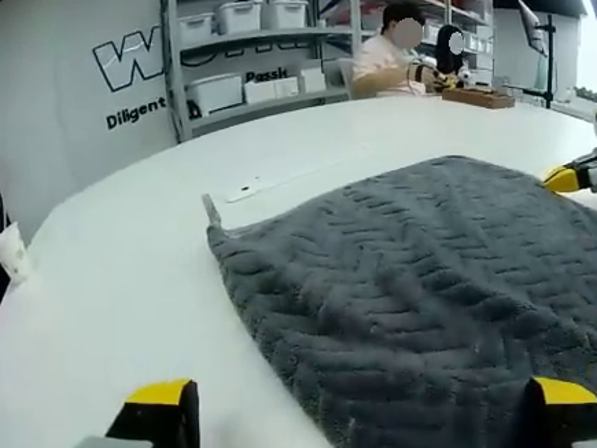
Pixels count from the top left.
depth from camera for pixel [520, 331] 0.11 m
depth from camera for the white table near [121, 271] 0.27 m
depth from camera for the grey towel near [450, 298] 0.15 m
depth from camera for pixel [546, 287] 0.13 m
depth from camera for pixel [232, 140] 0.71 m
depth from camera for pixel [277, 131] 0.71 m
